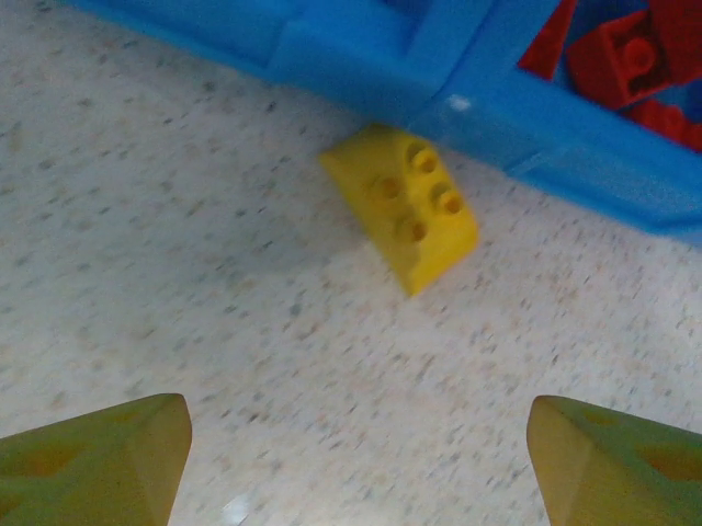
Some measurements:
Of the two, the table at <165, 251> and the red bricks at <625, 55>, the one nearest the camera is the table.
The real-world width of the yellow brick at <405, 208> is close to 3.5 cm.
Based on the photo, the length of the yellow brick at <405, 208> is estimated at 5.8 cm.
The distance between the lens and the yellow brick at <405, 208> is 14.5 cm.
Looking through the camera, the blue tray at <361, 66> is about 10.8 cm away.
